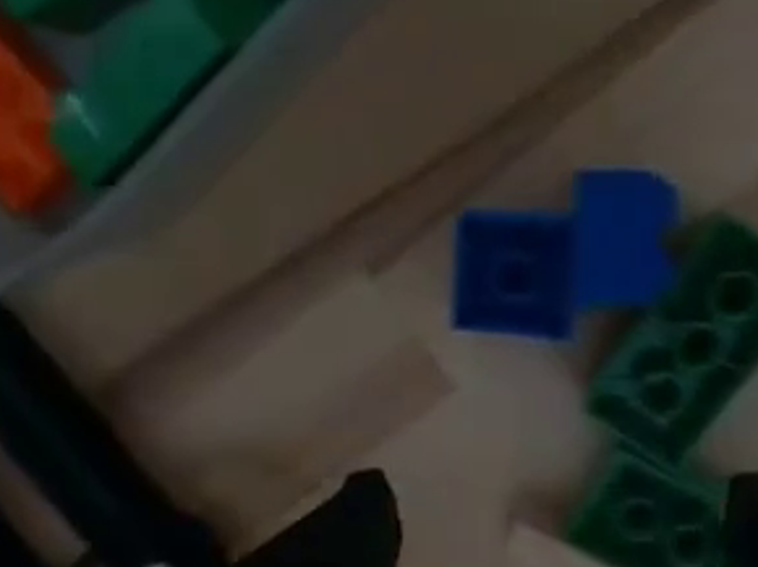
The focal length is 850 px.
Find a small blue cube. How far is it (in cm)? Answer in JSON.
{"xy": [516, 246], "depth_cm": 21.6}
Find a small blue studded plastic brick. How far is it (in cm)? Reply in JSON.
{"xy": [626, 202], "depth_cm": 20.1}
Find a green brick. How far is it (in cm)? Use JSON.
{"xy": [688, 354], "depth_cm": 22.0}
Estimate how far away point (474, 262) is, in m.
0.218
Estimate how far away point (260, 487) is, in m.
0.269
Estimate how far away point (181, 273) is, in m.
0.254
